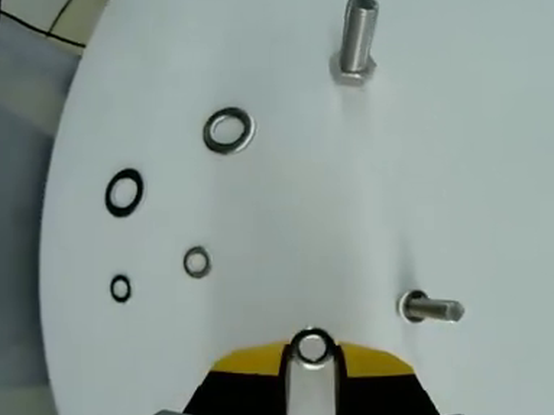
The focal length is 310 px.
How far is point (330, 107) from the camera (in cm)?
19.9
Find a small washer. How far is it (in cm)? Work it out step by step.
Pixel: (226, 148)
Endpoints: (210, 149), (247, 112)
Apparent size = √((247 − 210)² + (149 − 112)²) = 52 px
True size ≈ 3.5 cm
Distance from the camera = focal length × true size / apparent size = 310 × 3.5 / 52 = 20.9 cm
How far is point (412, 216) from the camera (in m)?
0.178
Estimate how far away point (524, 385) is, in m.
0.145
